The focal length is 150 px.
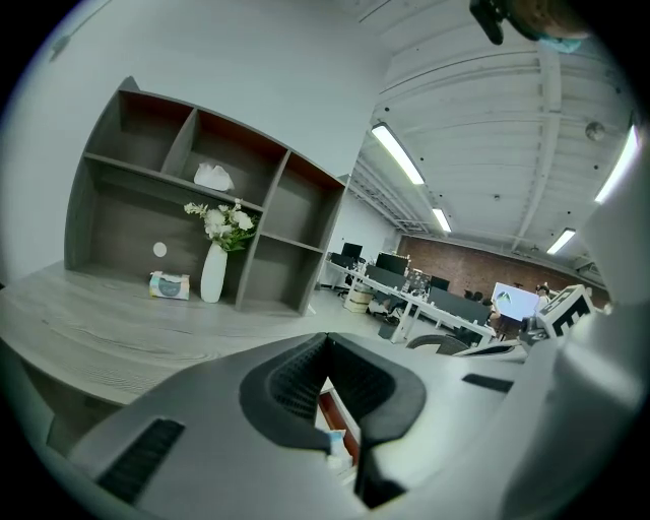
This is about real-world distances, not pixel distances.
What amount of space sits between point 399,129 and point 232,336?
104.82 inches

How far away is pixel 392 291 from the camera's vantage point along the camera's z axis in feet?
7.498

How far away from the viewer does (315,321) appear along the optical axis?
583 millimetres

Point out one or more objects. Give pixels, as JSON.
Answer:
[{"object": "drawer", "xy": [337, 418]}]

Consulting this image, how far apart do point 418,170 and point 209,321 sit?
2595 mm

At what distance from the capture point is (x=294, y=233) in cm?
61.3

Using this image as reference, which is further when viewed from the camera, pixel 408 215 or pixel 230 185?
pixel 408 215

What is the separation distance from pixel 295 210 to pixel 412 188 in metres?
3.308

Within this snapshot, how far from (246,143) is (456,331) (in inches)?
146.81

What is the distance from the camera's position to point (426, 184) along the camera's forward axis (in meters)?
2.585

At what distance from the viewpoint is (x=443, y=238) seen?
431.6 cm

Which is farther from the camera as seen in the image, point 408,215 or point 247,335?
point 408,215

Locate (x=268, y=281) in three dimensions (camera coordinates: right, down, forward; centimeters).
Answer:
(-23.7, 8.6, 59.8)

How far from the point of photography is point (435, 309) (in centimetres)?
170.2

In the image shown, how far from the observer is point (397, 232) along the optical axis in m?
5.339

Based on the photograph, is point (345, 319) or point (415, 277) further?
point (345, 319)

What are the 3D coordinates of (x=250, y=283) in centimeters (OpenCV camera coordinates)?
(-29.7, 9.0, 55.5)

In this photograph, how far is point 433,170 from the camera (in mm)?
2096
